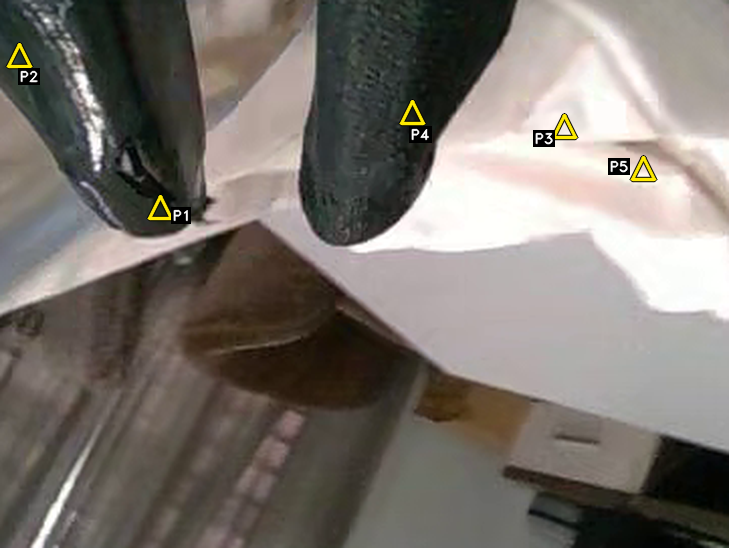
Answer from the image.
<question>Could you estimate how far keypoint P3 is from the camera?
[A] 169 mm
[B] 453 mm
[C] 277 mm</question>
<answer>C</answer>
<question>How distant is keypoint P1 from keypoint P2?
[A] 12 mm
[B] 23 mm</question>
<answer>B</answer>
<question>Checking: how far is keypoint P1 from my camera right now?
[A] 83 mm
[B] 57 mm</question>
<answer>A</answer>
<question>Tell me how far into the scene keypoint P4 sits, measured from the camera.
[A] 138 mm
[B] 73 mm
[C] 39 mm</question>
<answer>B</answer>
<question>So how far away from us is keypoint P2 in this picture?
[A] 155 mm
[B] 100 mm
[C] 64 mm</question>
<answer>C</answer>
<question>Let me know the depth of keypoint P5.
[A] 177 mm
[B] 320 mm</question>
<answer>B</answer>
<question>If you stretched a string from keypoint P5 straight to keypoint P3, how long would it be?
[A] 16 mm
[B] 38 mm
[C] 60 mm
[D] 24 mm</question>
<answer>C</answer>
